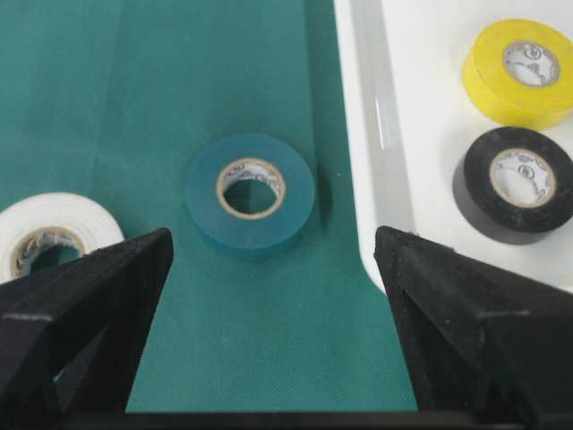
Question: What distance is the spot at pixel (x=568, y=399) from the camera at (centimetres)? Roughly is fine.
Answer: 8

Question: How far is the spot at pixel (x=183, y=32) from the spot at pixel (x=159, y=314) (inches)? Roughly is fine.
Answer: 7

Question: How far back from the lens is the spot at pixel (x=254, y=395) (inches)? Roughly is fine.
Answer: 11

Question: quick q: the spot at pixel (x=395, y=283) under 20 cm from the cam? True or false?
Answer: True

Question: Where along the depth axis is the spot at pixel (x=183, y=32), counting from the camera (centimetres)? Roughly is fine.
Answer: 38

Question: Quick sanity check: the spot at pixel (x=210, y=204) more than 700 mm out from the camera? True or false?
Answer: False

